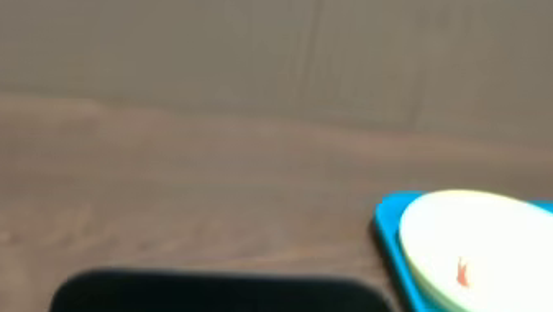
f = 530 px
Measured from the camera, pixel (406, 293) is 14.5 inches away.
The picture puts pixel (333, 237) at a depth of 17.0 inches.
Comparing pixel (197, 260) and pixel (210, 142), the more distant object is pixel (210, 142).
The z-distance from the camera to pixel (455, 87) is 25.3 inches.
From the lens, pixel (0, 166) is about 17.4 inches away.
